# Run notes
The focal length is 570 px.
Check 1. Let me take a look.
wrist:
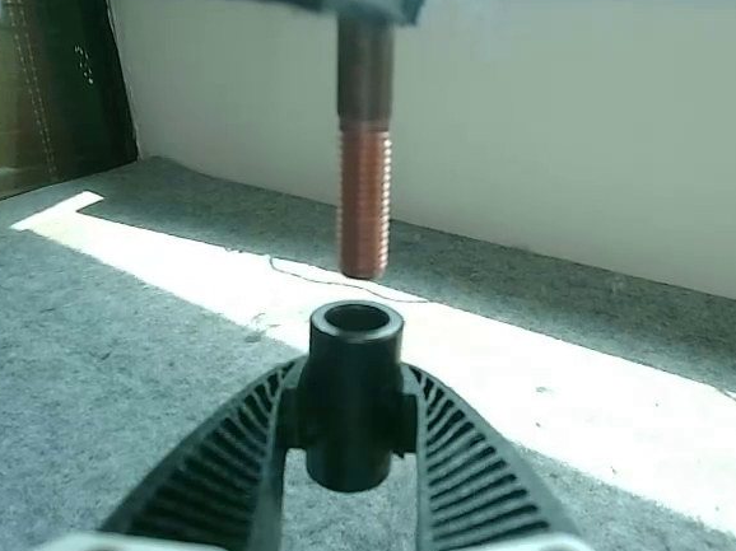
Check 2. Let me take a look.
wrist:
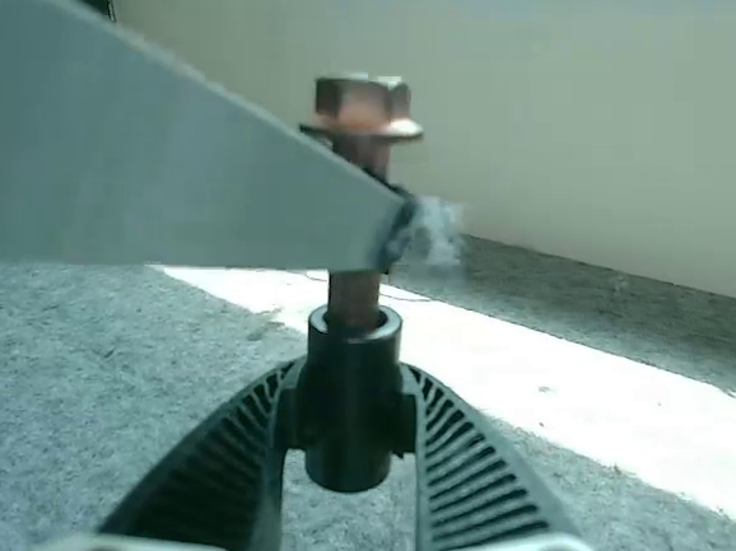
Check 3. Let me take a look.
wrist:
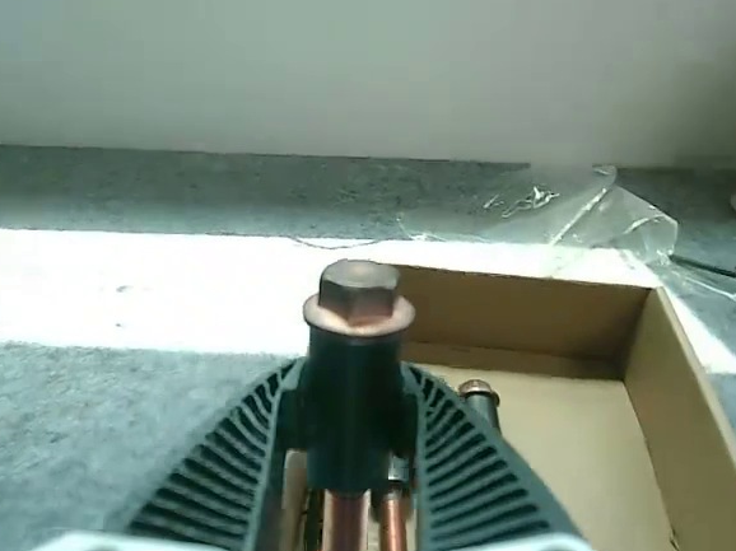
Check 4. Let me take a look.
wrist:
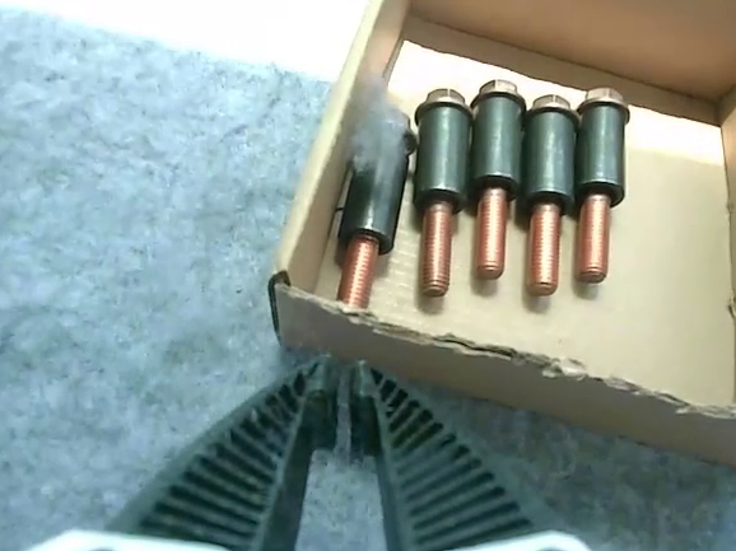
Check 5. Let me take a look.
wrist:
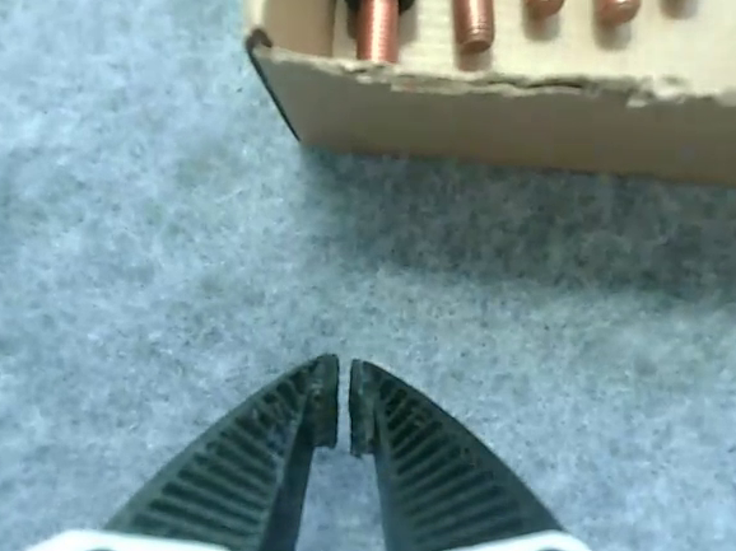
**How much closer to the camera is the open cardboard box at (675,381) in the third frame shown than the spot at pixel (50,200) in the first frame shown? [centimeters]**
40.1 cm.

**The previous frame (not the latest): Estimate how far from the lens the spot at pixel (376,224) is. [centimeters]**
~17.4 cm.

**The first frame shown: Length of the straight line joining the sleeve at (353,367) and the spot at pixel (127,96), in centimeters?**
~73.2 cm.

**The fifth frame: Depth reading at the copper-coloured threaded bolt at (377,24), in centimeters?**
~13.5 cm.

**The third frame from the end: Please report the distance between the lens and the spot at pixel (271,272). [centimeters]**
~34.2 cm.

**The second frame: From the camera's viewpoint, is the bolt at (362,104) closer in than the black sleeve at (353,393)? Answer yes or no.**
Yes.

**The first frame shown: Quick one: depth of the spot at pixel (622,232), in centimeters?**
~45.1 cm.

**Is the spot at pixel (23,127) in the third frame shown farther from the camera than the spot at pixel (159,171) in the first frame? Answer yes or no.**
No.

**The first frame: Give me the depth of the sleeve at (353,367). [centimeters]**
~11.2 cm.

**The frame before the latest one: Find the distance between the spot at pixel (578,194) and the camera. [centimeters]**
~19.9 cm.

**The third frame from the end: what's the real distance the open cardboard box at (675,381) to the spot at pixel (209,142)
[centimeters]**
~37.1 cm.

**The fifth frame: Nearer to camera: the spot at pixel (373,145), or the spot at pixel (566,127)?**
The spot at pixel (566,127).

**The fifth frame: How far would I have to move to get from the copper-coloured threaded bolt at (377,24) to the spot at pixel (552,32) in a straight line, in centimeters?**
~4.6 cm.

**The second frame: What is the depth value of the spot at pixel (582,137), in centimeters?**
~44.0 cm.

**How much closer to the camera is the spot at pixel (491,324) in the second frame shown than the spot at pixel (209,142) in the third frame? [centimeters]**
6.3 cm.

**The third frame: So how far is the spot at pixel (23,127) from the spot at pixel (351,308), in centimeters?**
~45.9 cm.

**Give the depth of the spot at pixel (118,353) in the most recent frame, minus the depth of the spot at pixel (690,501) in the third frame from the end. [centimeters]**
-7.0 cm.

